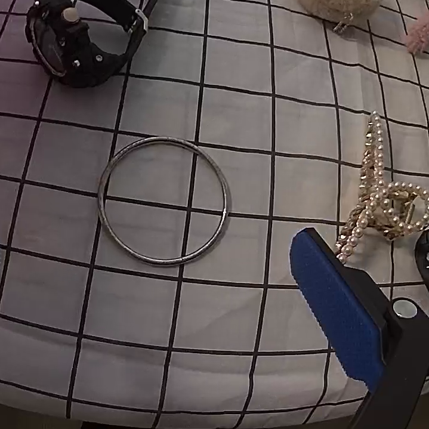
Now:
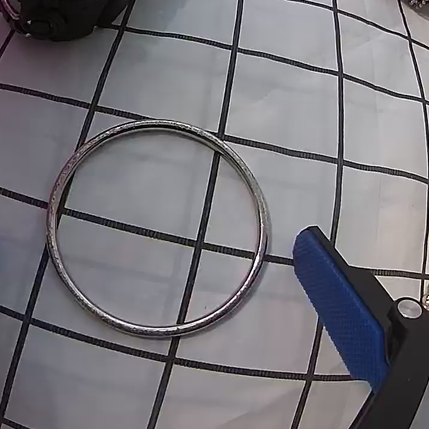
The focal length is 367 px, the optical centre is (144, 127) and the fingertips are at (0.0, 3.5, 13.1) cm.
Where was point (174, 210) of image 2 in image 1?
[172, 190]
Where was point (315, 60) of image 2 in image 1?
[256, 87]
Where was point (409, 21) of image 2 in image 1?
[331, 44]
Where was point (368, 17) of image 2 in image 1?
[297, 47]
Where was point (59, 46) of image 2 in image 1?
[87, 91]
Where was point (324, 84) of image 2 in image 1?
[262, 103]
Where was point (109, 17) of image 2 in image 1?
[119, 68]
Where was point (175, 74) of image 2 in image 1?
[164, 105]
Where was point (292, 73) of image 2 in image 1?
[241, 97]
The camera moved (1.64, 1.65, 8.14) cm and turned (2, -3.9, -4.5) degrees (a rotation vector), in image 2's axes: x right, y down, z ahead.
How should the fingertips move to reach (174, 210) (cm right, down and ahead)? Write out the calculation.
In image 1: (172, 190)
Lens distortion: small
Corrected for the turn = (172, 190) rotated by (-2, 3.9, 4.5) degrees = (192, 207)
Shift in x = 192 - 174 = 18 px
Pixels from centre = 192 - 144 = 48 px
Depth = (focal length * move right - pixels from centre * move ahead) / shift = (367 * 1.64 - 48 * 8.14) / 18 = (601.88 - 390.72) / 18 = 211.16 / 18 = 11.7 cm
Right of the camera = (x - centre x) * depth / focal length = (174 - 144) * 11.7 / 367 = 1.0 cm
Down from the camera = (y - centre y) * depth / focal length = (210 - 127) * 11.7 / 367 = 2.6 cm
Offset = (right, down, depth) - fingertips = (1.0, 2.6, 11.7) - (0.0, 3.5, 13.1) = (1.0, -0.9, -1.4) cm
If I closed now, would that point be between the fingertips? maybe
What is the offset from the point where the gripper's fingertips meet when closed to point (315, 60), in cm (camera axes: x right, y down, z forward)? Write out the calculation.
In image 1: (256, 87)
Lens distortion: too large to triangulate
Estimated depth ~ 14.4 cm
Right of the camera ~ 7.4 cm
Down from the camera ~ -2.9 cm
Offset = (right, down, depth) - fingertips = (7.4, -2.9, 14.4) - (0.0, 3.5, 13.1) = (7.4, -6.4, 1.3) cm
If I closed now, would that point be between the fingertips? no
